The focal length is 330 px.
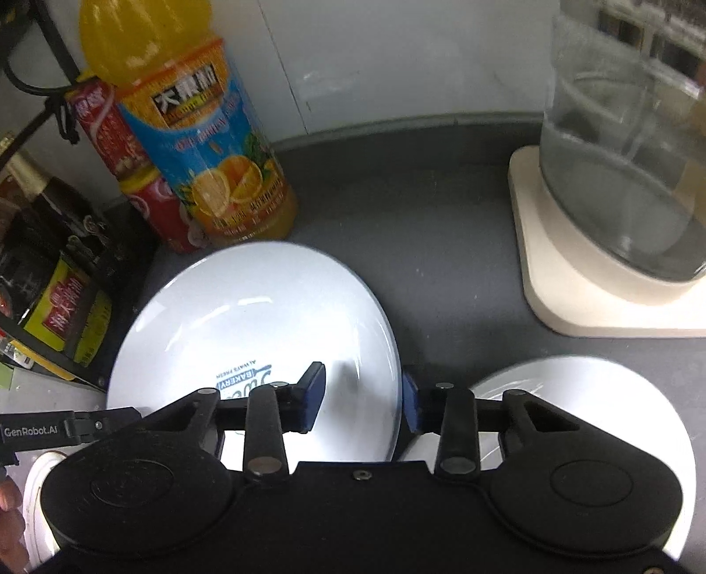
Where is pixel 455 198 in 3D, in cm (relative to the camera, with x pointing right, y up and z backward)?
(7.4, 7.4, -24.8)

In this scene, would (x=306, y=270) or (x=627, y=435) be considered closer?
(x=627, y=435)

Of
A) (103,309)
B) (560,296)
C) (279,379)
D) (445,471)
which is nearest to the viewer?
(445,471)

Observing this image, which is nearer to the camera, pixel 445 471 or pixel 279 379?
pixel 445 471

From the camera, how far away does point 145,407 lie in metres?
0.181

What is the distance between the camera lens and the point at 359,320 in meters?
0.170

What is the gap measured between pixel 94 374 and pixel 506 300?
311 mm

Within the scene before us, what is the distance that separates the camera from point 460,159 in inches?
10.19

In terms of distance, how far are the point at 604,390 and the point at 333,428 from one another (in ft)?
0.469

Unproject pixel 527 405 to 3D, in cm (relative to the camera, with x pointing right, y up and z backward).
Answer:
(4.6, -3.2, -8.0)

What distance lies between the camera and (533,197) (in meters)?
0.199

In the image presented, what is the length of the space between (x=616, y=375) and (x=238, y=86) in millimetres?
270

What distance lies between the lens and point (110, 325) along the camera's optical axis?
226 mm

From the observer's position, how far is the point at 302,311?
0.642ft

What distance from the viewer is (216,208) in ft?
0.672

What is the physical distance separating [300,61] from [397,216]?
0.477ft

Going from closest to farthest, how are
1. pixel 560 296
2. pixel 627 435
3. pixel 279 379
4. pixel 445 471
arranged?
1. pixel 445 471
2. pixel 627 435
3. pixel 560 296
4. pixel 279 379

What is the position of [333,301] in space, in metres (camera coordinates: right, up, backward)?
(-0.016, -0.005, -0.183)

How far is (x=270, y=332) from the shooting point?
203 mm

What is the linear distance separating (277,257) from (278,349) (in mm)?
58

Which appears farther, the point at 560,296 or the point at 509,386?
the point at 560,296

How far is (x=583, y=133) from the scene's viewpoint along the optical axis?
4.47 inches

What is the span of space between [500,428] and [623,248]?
4.68 inches
